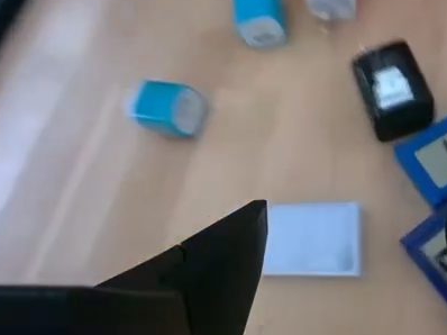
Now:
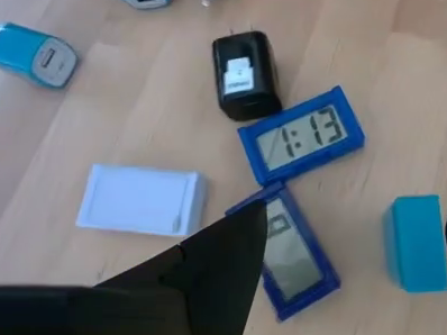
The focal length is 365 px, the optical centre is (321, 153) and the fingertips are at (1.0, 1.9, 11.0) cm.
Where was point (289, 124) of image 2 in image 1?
out of view
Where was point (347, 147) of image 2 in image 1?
out of view
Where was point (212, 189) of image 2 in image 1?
[370, 220]
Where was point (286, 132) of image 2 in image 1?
out of view
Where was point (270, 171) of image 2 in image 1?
[440, 189]
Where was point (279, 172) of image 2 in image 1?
out of view
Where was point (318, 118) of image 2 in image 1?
out of view
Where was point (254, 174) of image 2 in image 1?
[422, 196]
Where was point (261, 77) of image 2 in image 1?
[416, 85]
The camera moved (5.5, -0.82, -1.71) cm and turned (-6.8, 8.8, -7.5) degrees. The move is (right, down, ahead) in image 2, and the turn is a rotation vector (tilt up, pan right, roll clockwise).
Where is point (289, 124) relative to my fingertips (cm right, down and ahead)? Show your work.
In image 1: out of view, so can't triangulate
Depth ≈ 20.0 cm
Right of the camera = (x − centre x) × depth / focal length = (289 − 321) × 20.0 / 365 = -1.8 cm
Down from the camera = (y − centre y) × depth / focal length = (124 − 153) × 20.0 / 365 = -1.6 cm
Offset = (right, down, depth) − fingertips = (-1.8, -1.6, 20.0) − (1.0, 1.9, 11.0) = (-2.8, -3.5, 9.0) cm
Would the fingertips close on that exact spot? no
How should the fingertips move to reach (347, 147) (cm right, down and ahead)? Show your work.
In image 1: out of view, so can't triangulate
Depth ≈ 19.7 cm
Right of the camera = (x − centre x) × depth / focal length = (347 − 321) × 19.7 / 365 = 1.4 cm
Down from the camera = (y − centre y) × depth / focal length = (147 − 153) × 19.7 / 365 = -0.3 cm
Offset = (right, down, depth) − fingertips = (1.4, -0.3, 19.7) − (1.0, 1.9, 11.0) = (0.4, -2.2, 8.7) cm
Would the fingertips close on that exact spot? no
